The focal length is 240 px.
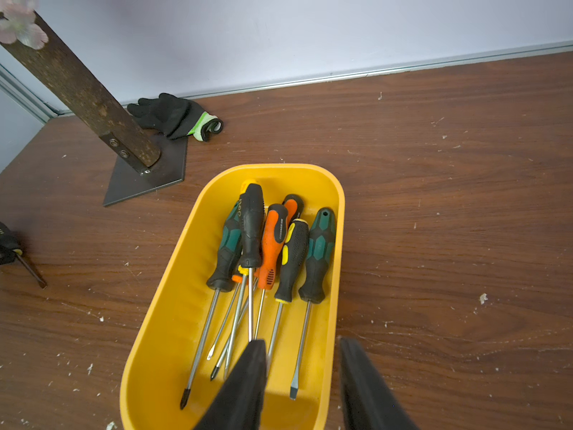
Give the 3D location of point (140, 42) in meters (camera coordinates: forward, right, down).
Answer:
(0.475, -0.284, -0.314)

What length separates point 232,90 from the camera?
52.2 cm

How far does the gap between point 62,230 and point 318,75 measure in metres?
0.531

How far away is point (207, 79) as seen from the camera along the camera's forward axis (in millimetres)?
513

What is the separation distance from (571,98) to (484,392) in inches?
15.02

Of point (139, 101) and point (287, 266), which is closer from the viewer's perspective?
point (287, 266)

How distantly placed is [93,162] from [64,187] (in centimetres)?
7.1

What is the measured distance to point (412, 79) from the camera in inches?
16.30

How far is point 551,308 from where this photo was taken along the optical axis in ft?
0.673

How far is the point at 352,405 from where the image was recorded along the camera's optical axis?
0.062 metres

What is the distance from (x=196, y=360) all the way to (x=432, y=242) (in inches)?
10.84

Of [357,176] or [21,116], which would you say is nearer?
[357,176]

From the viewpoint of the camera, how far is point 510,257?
0.767 ft

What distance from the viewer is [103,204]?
0.434m

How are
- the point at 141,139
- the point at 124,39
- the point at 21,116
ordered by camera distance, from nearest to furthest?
the point at 141,139 → the point at 124,39 → the point at 21,116

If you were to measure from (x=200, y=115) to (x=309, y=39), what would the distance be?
237mm

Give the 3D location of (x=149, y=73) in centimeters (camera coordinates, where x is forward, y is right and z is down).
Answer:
(52.6, -29.5, -28.4)

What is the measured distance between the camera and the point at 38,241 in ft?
1.386

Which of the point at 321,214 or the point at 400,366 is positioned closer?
the point at 400,366

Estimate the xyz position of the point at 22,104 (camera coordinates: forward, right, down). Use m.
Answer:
(0.630, -0.673, -0.262)

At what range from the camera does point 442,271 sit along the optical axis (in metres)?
0.243

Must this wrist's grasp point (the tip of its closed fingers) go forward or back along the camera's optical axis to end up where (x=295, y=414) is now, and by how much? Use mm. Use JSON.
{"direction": "forward", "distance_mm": 111}

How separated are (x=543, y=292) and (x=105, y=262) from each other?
523 millimetres

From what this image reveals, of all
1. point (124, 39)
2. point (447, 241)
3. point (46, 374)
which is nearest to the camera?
point (447, 241)

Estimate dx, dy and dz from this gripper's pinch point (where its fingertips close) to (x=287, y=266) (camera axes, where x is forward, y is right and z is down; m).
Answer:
(0.157, -0.001, -0.001)

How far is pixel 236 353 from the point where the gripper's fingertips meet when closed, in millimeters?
180

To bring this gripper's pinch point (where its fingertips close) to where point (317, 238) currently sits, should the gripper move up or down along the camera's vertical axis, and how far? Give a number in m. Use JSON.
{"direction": "up", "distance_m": 0.027}
